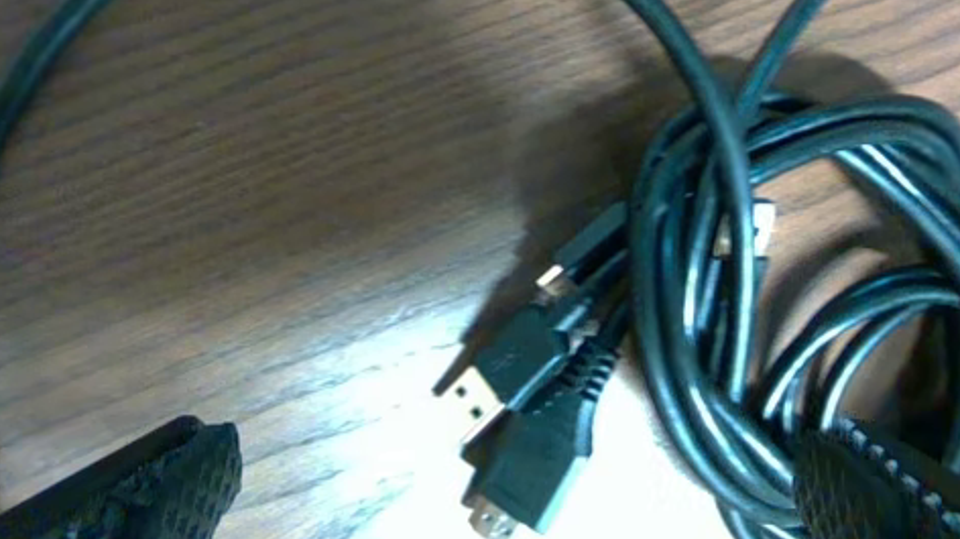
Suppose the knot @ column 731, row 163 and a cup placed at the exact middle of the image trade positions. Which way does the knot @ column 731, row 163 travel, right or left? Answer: left
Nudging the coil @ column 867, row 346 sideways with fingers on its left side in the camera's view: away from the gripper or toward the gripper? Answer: away from the gripper
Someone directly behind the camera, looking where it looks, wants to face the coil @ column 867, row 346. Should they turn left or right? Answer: right
